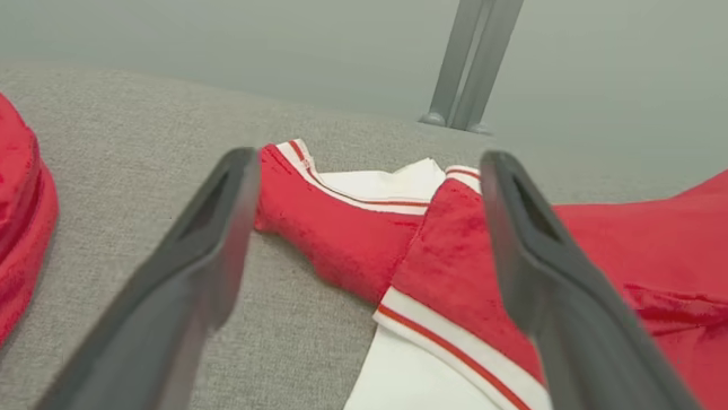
camera depth of pixel (590, 172): 18 inches
estimated depth of pixel (415, 407): 10 inches
pixel (536, 220) distance from viewpoint: 4 inches
depth to pixel (590, 343): 3 inches
